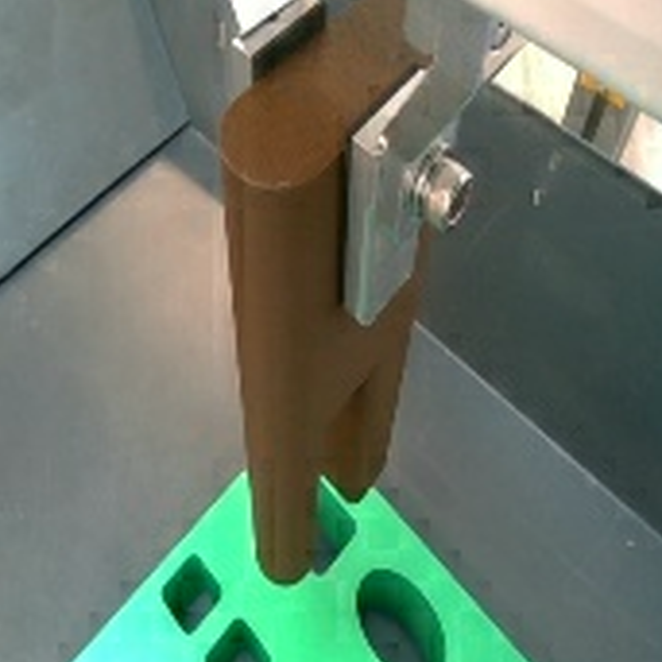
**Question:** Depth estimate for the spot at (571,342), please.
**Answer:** 16.3 inches.

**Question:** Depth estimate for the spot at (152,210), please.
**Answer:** 20.8 inches.

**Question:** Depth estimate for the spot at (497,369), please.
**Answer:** 18.0 inches.

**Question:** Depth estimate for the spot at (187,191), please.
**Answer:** 21.3 inches.

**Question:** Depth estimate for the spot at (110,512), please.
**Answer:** 15.7 inches.

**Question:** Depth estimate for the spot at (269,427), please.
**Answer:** 6.1 inches.

